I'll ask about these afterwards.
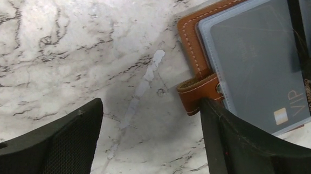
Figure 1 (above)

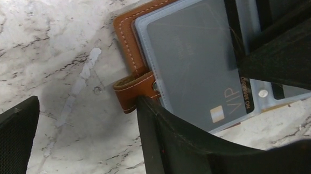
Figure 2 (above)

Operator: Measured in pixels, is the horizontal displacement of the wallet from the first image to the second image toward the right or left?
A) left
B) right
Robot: A
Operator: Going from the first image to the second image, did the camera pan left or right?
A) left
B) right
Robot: B
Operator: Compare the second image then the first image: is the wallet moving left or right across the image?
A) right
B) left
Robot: A
